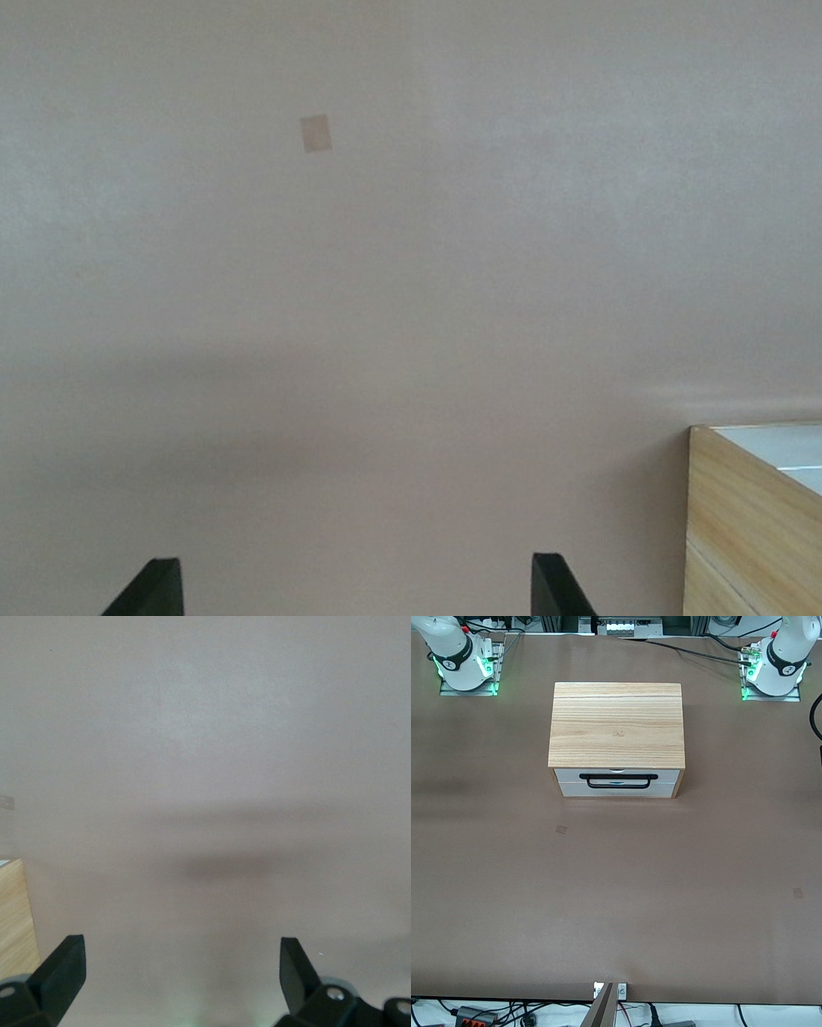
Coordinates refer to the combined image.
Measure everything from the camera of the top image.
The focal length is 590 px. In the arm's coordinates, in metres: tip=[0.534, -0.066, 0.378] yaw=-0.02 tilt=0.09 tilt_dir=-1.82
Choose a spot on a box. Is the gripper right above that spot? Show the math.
Box: at (780, 550)
Spot straight below the gripper: (393, 337)
Gap right in the picture ≈ 0.279 m
Gap up in the picture ≈ -0.136 m
Picture right, in the arm's axes = (cos(yaw), sin(yaw)) = (cos(-0.02), sin(-0.02)) = (1.000, -0.020)
Picture up, in the arm's axes = (-sin(yaw), cos(yaw)) = (0.020, 1.000)
Move = gap right × picture right + gap up × picture up = 0.279 × (1.000, -0.020) + (-0.136) × (0.020, 1.000) = (0.276, -0.142) m
New position = tip + move = (0.534, -0.066) + (0.276, -0.142) = (0.810, -0.208) m
Distance to move = √(0.276² + (-0.142)²) = 0.310 m
Lined up (within 0.02 m)? 0.310 ≥ 0.02, so no
